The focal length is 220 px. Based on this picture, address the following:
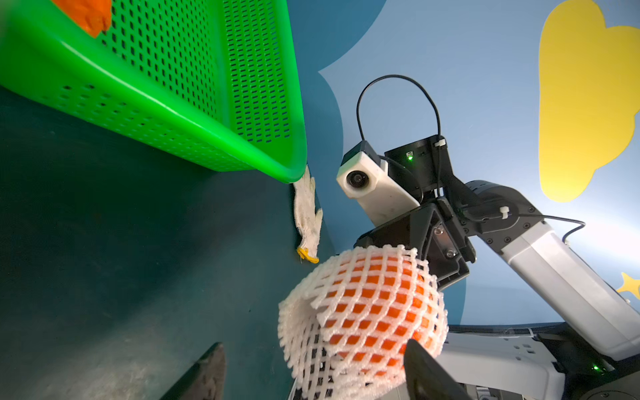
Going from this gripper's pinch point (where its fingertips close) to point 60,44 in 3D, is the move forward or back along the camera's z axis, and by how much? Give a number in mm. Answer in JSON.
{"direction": "back", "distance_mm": 23}

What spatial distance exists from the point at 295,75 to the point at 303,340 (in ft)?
0.877

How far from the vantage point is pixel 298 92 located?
0.268 metres

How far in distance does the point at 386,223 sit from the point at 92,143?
9.65 inches

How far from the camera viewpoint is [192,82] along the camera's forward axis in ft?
0.783

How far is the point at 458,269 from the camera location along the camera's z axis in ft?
0.629

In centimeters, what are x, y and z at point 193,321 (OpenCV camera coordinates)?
(-10.9, 9.0, 19.9)

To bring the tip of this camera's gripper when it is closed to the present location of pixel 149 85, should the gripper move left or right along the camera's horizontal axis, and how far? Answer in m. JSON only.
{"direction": "left", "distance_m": 0.074}

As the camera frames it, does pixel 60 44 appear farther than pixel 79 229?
No

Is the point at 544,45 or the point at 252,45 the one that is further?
the point at 544,45

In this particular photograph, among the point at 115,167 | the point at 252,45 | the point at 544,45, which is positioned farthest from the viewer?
the point at 544,45

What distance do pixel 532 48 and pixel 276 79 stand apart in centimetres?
50.3

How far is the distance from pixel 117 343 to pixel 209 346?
0.257 feet

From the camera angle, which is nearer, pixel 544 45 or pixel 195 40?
pixel 195 40

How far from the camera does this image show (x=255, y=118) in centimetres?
27.0

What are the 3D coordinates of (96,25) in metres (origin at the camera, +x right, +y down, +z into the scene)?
(-0.117, -0.094, 0.119)

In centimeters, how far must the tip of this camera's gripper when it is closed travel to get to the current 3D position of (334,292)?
2.6

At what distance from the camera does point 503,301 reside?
59.7 cm

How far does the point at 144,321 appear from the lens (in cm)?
16.3

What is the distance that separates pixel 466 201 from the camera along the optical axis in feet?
0.863

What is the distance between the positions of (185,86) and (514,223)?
1.235 ft

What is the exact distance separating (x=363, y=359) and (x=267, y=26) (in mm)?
344

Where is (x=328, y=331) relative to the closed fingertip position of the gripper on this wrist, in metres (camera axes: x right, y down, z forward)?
(0.006, 0.003, 0.013)

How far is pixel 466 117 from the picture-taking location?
48.5cm

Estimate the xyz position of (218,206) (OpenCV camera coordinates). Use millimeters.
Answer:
(-109, -7, 249)

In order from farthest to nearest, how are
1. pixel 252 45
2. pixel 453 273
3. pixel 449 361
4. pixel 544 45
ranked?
pixel 544 45 > pixel 449 361 > pixel 252 45 > pixel 453 273

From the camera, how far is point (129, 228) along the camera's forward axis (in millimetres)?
165
